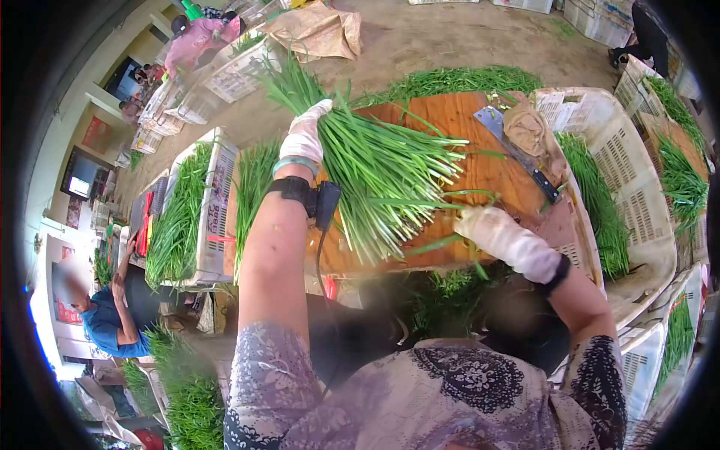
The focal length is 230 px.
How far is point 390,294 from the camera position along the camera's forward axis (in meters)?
0.73

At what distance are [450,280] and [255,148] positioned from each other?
0.73m

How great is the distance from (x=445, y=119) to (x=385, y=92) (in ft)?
2.15

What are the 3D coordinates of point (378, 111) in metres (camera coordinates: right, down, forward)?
(0.009, -0.284, 0.525)

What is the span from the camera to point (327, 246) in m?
0.47

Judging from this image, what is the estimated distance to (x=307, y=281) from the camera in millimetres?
851

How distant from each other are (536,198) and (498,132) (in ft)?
0.55

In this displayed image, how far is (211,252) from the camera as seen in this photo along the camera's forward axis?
672 mm

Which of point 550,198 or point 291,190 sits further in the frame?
point 550,198

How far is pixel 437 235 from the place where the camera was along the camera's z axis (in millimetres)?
428

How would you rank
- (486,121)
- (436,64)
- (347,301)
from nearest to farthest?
(486,121)
(347,301)
(436,64)

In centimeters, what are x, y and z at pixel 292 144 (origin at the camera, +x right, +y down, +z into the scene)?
(-12.5, -12.2, 32.0)

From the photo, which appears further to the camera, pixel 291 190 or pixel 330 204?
pixel 330 204

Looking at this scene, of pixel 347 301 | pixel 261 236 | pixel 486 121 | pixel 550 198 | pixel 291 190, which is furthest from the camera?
pixel 347 301

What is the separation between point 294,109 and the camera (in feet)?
1.15

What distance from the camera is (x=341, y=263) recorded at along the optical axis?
1.501 feet

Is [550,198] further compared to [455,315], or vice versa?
[455,315]

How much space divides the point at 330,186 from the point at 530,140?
415 millimetres

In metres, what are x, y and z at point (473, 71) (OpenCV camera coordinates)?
(0.447, -0.697, 0.802)

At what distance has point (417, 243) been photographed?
0.43 metres

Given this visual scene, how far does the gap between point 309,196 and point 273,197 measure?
2.05 inches

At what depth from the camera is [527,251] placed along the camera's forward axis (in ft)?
0.91

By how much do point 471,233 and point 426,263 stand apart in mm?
114
